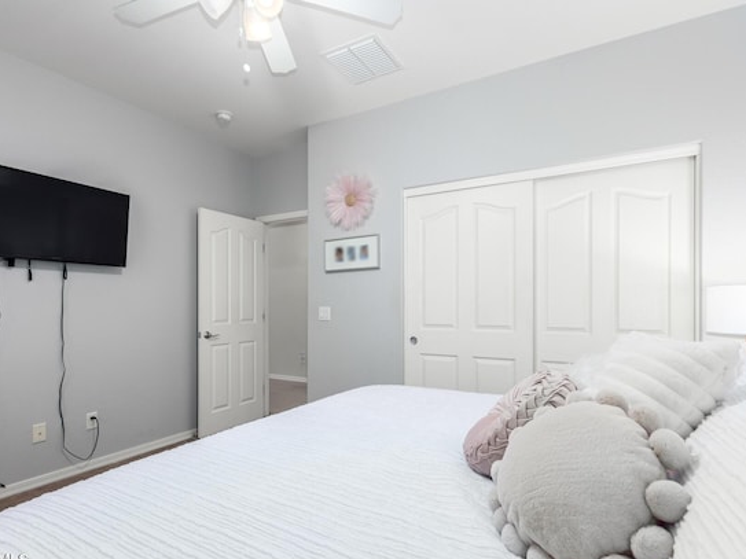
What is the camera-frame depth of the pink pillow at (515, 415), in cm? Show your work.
Opposite edges: (468, 466), (564, 372)
Physical span across the line of sight ≈ 32.3 cm
Span in the image = √((564 − 468)² + (466 − 372)²) = 134 px
Focal length ≈ 400 px
Distance from the camera = focal length × physical span / span in the image = 400 × 32.3 / 134 = 96.4 cm
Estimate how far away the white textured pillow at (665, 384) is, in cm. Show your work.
Opposite edges: (615, 339), (725, 397)
Physical span across the line of sight ≈ 25.2 cm
Span in the image = √((725 − 615)² + (397 − 339)²) = 124 px
Distance from the camera = focal length × physical span / span in the image = 400 × 25.2 / 124 = 81.3 cm
